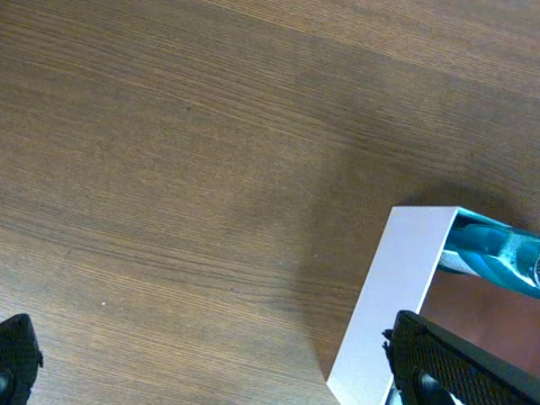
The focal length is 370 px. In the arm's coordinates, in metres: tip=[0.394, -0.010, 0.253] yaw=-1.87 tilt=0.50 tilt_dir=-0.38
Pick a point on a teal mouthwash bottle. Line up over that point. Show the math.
Teal mouthwash bottle: at (494, 252)
Going straight down, the gripper lands at: (204, 248)
Gap right in the picture ≈ 0.187 m
Gap up in the picture ≈ 0.009 m
Picture right, in the arm's axes = (cos(yaw), sin(yaw)) = (cos(-1.87), sin(-1.87)) = (-0.295, -0.956)
Picture up, in the arm's axes = (-sin(yaw), cos(yaw)) = (0.956, -0.295)
Move = gap right × picture right + gap up × picture up = 0.187 × (-0.295, -0.956) + 0.009 × (0.956, -0.295) = (-0.047, -0.181) m
New position = tip + move = (0.394, -0.010) + (-0.047, -0.181) = (0.347, -0.191) m
Distance to move = √((-0.047)² + (-0.181)²) = 0.187 m
Lined up before moving (within 0.02 m)? 0.187 ≥ 0.02, so no
